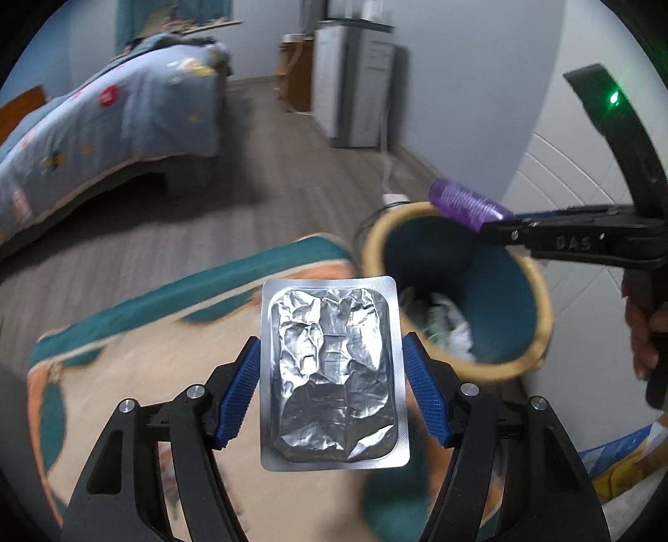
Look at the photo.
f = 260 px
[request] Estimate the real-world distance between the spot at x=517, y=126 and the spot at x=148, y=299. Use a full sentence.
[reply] The straight-line distance between the spot at x=517, y=126 and the spot at x=148, y=299 is 32.3 in.
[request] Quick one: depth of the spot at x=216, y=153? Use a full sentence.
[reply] The spot at x=216, y=153 has a depth from the camera of 25.1 in.
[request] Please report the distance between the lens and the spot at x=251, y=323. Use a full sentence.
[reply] The spot at x=251, y=323 sits 9.4 in from the camera.
